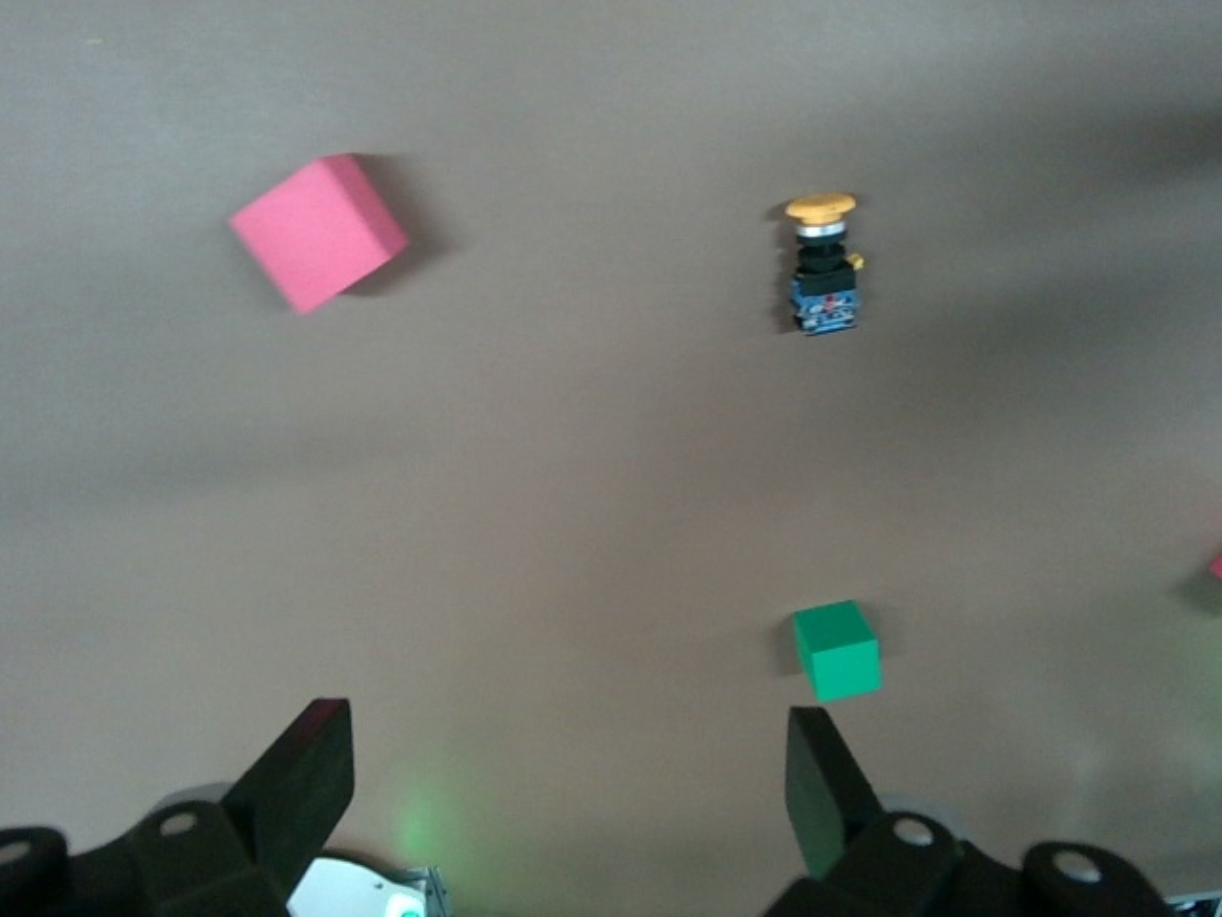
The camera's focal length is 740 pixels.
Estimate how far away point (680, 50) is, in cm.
41.3
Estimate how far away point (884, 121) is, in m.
0.436
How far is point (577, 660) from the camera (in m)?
0.588
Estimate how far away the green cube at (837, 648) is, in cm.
54.5
